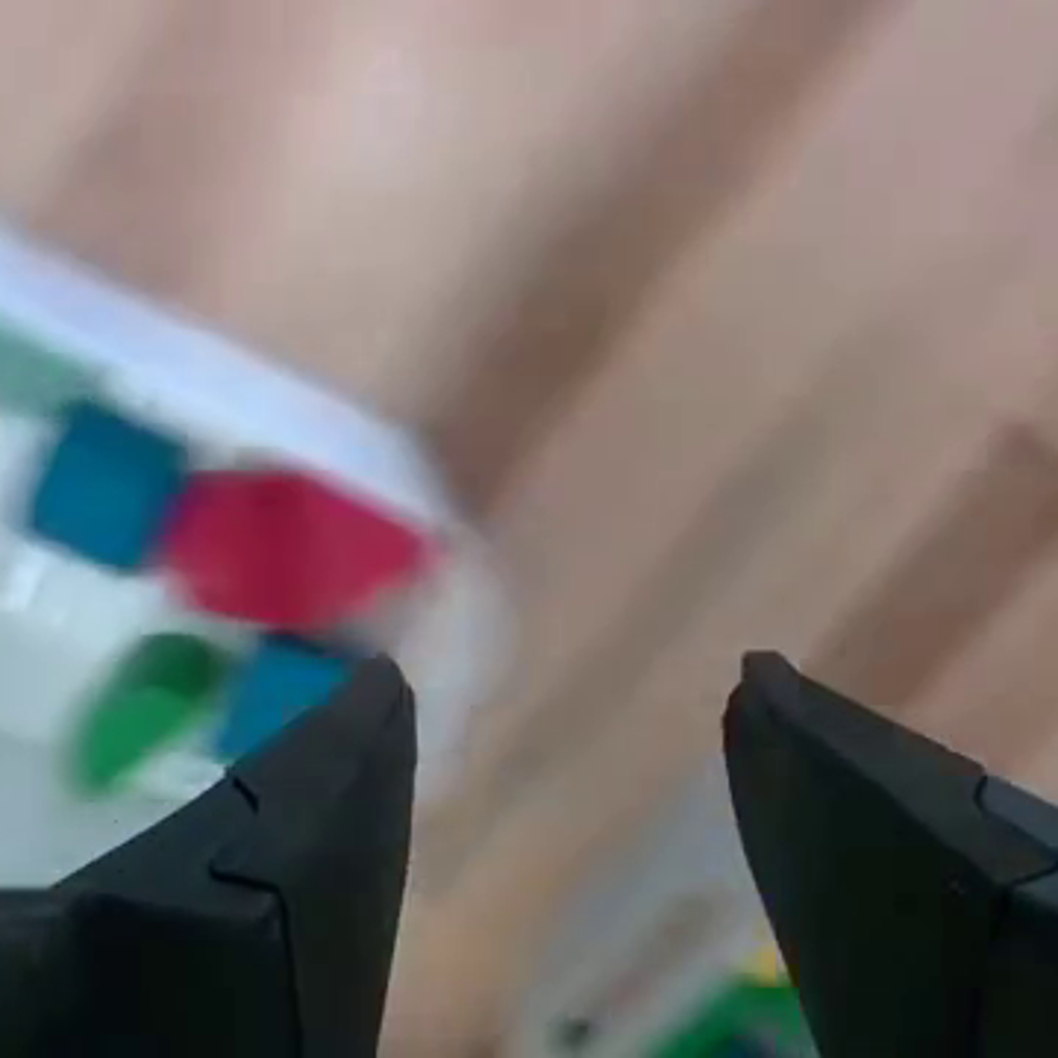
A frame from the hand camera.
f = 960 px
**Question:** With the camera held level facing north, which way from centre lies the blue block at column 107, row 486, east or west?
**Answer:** west

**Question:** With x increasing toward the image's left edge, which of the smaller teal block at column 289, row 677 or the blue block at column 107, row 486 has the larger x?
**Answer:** the blue block

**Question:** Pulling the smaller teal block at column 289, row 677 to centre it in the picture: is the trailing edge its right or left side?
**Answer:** left

